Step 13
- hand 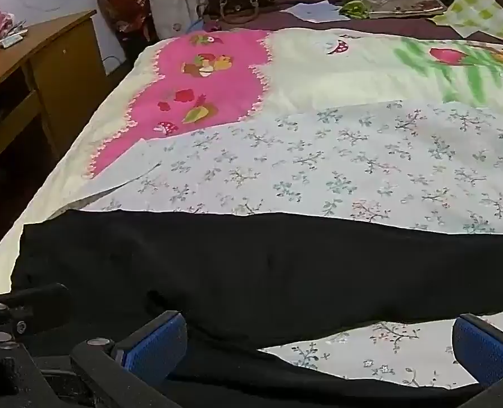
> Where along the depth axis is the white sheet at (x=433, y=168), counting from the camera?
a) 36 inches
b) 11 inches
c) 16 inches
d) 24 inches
d
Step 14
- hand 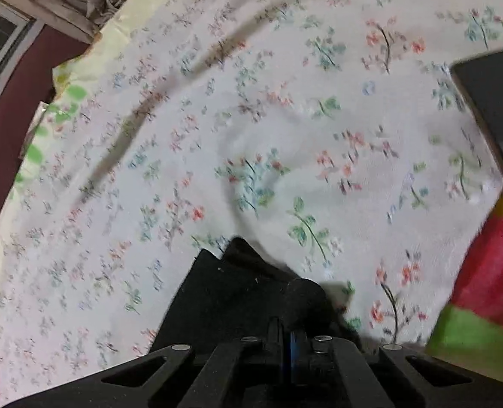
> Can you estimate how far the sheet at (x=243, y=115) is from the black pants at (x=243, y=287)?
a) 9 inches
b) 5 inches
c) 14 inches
b
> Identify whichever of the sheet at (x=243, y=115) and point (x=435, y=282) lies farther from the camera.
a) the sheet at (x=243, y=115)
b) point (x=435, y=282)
a
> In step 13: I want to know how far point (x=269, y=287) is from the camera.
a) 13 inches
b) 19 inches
b
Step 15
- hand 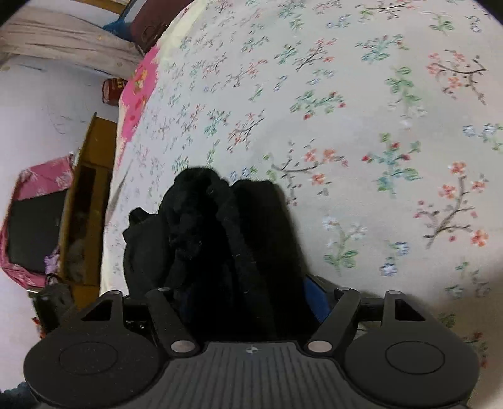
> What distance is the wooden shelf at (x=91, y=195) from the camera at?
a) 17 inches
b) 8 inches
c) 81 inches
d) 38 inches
d
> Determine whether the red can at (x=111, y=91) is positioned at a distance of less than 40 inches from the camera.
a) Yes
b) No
b
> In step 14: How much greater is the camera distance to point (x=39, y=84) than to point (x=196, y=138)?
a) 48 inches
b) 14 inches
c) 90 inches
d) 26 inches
a
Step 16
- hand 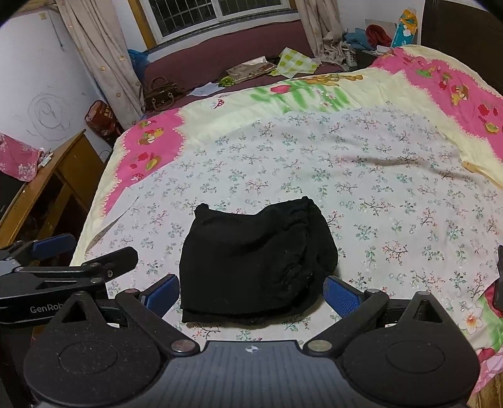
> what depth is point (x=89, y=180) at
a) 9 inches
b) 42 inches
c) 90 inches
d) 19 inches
b
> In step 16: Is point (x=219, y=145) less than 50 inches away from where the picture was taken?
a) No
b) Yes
b
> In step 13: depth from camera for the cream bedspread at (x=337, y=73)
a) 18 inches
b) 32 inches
b
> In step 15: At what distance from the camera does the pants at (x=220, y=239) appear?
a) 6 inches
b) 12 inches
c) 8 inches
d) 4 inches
a
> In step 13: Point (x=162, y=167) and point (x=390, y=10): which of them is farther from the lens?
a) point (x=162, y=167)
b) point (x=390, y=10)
b
